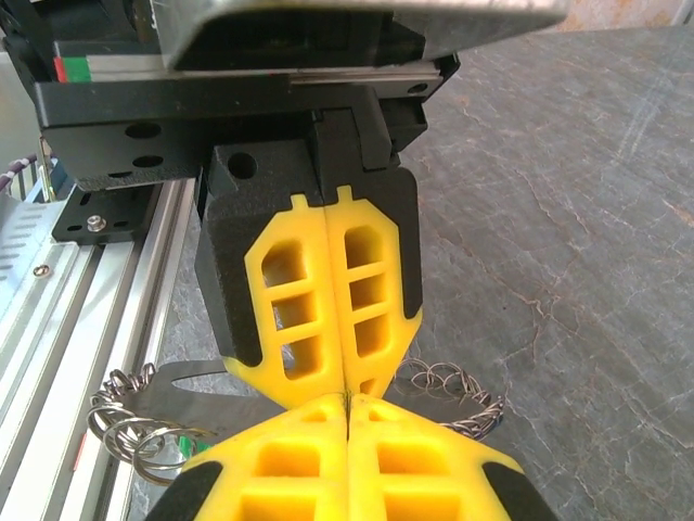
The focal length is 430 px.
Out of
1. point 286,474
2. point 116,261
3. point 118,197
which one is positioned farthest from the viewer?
point 118,197

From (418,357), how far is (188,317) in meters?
0.15

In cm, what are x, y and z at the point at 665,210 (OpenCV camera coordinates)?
(25.2, -3.8, 33.8)

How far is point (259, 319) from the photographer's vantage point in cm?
9.6

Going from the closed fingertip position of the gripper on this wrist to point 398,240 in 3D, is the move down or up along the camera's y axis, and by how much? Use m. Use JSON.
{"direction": "up", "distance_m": 0.039}

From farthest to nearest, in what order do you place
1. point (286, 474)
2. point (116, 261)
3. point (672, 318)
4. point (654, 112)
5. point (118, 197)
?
point (654, 112), point (118, 197), point (116, 261), point (672, 318), point (286, 474)

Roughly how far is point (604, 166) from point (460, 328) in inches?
9.09

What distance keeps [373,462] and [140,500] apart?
197 mm

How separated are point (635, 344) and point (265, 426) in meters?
0.26

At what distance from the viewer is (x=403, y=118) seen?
13.8cm

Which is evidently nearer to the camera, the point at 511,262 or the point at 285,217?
the point at 285,217

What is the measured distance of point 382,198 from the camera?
0.348 feet

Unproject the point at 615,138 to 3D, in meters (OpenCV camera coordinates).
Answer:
(0.257, -0.115, 0.409)

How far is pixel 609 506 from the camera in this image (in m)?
0.20

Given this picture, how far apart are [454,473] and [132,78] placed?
9.0cm

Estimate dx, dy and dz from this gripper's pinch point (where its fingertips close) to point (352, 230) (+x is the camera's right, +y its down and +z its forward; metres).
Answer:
(0.000, -0.042, 0.012)

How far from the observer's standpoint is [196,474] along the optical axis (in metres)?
0.06

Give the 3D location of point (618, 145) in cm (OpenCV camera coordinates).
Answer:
(25.4, -10.6, 40.0)

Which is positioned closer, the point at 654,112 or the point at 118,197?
the point at 118,197

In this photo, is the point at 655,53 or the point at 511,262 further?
the point at 655,53

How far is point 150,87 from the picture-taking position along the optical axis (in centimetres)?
8.3

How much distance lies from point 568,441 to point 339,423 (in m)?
0.20

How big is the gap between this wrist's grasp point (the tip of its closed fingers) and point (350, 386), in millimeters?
15

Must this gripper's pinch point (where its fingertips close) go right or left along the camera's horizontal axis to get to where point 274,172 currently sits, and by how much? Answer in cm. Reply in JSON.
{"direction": "left", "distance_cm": 1.8}

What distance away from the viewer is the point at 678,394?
9.24 inches

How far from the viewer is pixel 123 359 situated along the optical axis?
0.853ft

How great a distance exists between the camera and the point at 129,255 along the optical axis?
31.8 centimetres
